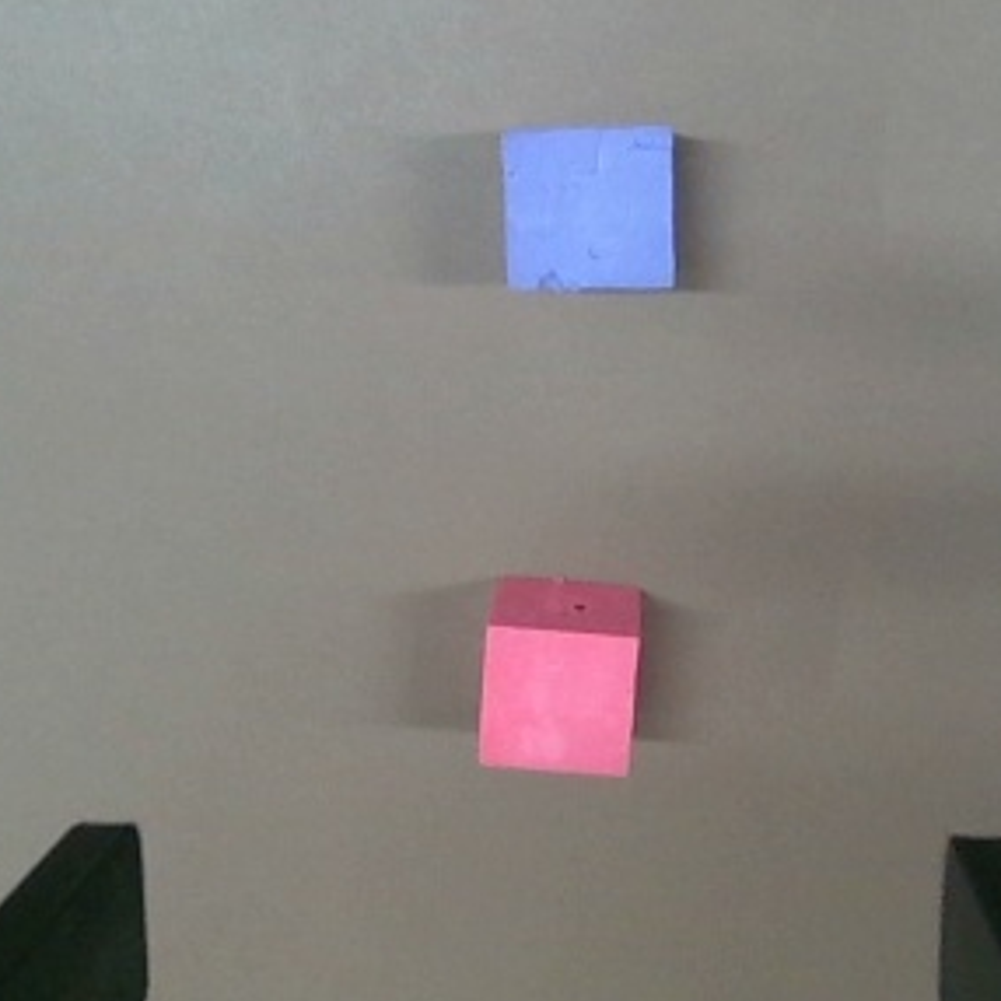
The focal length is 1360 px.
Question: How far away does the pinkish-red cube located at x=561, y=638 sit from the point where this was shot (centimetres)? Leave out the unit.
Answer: 52.8

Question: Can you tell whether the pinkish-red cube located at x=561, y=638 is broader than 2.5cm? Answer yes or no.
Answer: Yes

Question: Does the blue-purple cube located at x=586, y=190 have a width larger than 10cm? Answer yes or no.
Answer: No

